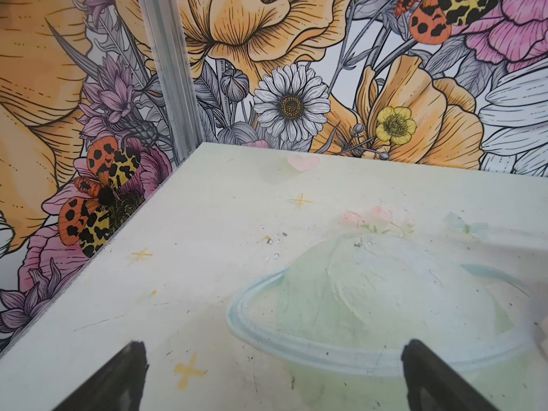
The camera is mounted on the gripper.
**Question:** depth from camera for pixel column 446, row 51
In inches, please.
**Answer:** The camera is 13.8 in from pixel column 446, row 51.

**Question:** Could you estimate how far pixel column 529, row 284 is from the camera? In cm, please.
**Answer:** 24.2 cm or so.

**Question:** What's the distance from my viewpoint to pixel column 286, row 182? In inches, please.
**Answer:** About 14.7 in from the camera.

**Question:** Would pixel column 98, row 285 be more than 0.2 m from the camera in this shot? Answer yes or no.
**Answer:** yes

